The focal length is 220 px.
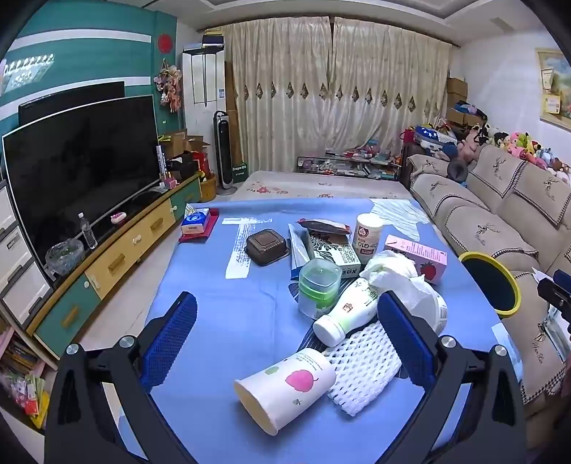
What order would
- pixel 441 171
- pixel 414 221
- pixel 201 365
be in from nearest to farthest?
pixel 201 365 → pixel 414 221 → pixel 441 171

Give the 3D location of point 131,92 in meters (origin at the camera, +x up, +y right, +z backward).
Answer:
(1.347, -1.477, -1.435)

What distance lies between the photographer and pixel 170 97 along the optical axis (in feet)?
6.195

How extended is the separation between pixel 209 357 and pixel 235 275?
0.166 meters

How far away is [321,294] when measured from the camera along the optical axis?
282 mm

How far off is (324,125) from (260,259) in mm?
2727

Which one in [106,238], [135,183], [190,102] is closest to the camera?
[106,238]

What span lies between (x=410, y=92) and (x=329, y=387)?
3179mm

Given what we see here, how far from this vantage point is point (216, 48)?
184.6 centimetres

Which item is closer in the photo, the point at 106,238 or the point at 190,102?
the point at 106,238

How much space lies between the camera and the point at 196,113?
7.141ft

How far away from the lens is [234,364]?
0.249m

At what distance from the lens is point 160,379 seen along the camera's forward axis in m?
0.061

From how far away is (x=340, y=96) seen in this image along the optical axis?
2.395 meters

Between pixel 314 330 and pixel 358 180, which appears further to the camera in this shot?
pixel 358 180

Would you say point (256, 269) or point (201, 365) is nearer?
point (201, 365)

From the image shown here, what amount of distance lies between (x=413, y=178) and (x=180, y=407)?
2.387 m

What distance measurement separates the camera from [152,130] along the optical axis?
162.7cm

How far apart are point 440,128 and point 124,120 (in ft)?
11.080

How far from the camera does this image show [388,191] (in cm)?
209.9

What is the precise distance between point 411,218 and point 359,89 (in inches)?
100.30

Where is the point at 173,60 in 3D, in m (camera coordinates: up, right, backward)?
(2.031, -1.321, -1.793)

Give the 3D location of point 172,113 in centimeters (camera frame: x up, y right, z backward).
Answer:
(137.4, -130.4, -207.8)
